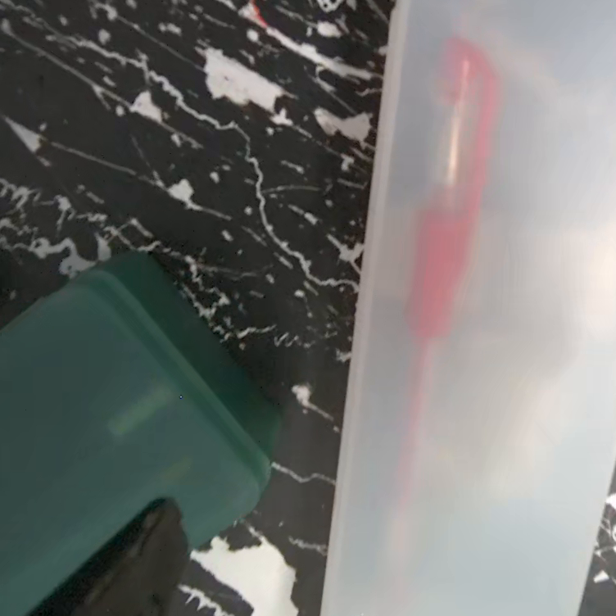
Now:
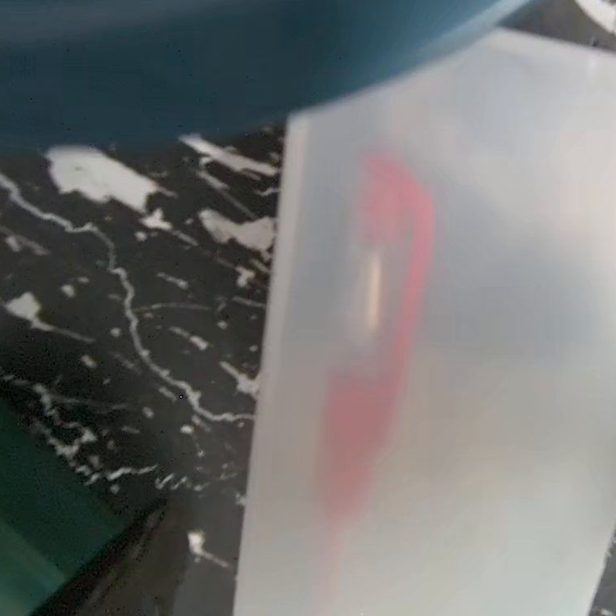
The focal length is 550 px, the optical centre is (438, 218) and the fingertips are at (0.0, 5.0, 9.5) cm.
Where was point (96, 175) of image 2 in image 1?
[238, 83]
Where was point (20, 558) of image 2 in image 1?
[189, 375]
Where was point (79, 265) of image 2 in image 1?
[223, 156]
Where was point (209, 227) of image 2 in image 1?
[320, 122]
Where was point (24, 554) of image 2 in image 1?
[191, 374]
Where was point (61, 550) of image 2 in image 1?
[213, 379]
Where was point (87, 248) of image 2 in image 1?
[230, 142]
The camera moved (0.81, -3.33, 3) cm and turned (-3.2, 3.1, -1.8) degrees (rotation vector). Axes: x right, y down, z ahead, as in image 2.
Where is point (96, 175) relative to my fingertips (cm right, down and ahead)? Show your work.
Match in image 1: (238, 83)
Lens distortion: small
Corrected for the turn = (238, 83) rotated by (3.2, -3.1, 1.8) degrees = (205, 40)
Shift in y = 40 - 175 = -135 px
Pixels from centre = 40 - 218 = -178 px
Depth = (focal length × move down - pixels from centre × move ahead) / shift = (550 × (-3.33) - (-178) × 3) / (-135) = (-1831.5 - (-534)) / (-135) = -1297.5 / (-135) = 9.6 cm
Right of the camera = (x - centre x) × depth / focal length = (96 - 438) × 9.6 / 550 = -6.0 cm
Down from the camera = (y - centre y) × depth / focal length = (175 - 218) × 9.6 / 550 = -0.8 cm
From the fingertips = (right, down, depth) - fingertips = (-6.0, -0.8, 9.6) - (0.0, 5.0, 9.5) = (-6.0, -5.8, 0.1) cm
Between the fingers? no
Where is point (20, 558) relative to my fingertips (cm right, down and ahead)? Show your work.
Match in image 1: (189, 375)
Lens distortion: small
Corrected for the turn = (189, 375) rotated by (3.2, -3.1, 1.8) degrees = (152, 338)
Shift in y = 338 - 558 = -220 px
Pixels from centre = 338 - 218 = 120 px
Depth = (focal length × move down - pixels from centre × move ahead) / shift = (550 × (-3.33) - 120 × 3) / (-220) = (-1831.5 - 360) / (-220) = -2191.5 / (-220) = 10.0 cm
Right of the camera ≈ -7.6 cm
Down from the camera ≈ 5.8 cm
From the fingertips = (right, down, depth) - fingertips = (-7.6, 5.8, 10.0) - (0.0, 5.0, 9.5) = (-7.6, 0.8, 0.5) cm
Between the fingers? no
